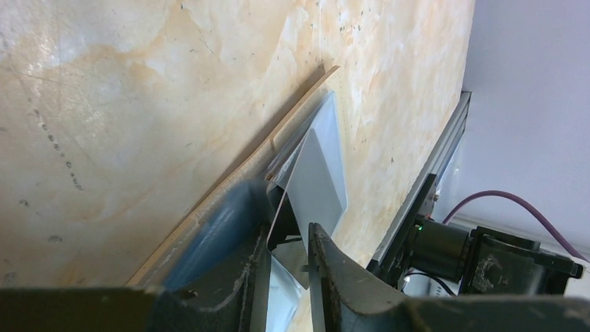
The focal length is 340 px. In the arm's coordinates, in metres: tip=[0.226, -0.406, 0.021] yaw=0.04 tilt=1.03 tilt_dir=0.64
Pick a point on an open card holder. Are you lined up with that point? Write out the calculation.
Open card holder: pixel (317, 179)
Going straight down, the gripper lands at: (277, 227)
Gap right in the image: about 0.040 m
Gap up in the image: about 0.009 m
Image right, in the arm's axes = (cos(yaw), sin(yaw)) = (cos(0.04), sin(0.04)) = (0.999, 0.040)
Image up, in the arm's axes = (-sin(yaw), cos(yaw)) = (-0.040, 0.999)
Move = gap right * image right + gap up * image up = 0.040 * (0.999, 0.040) + 0.009 * (-0.040, 0.999) = (0.040, 0.011) m
Goal = tip + move = (0.226, -0.406) + (0.040, 0.011) = (0.266, -0.395) m
Length of the move = sqrt(0.040^2 + 0.011^2) = 0.041 m
Lined up (within 0.02 m)? 0.041 >= 0.02, so no
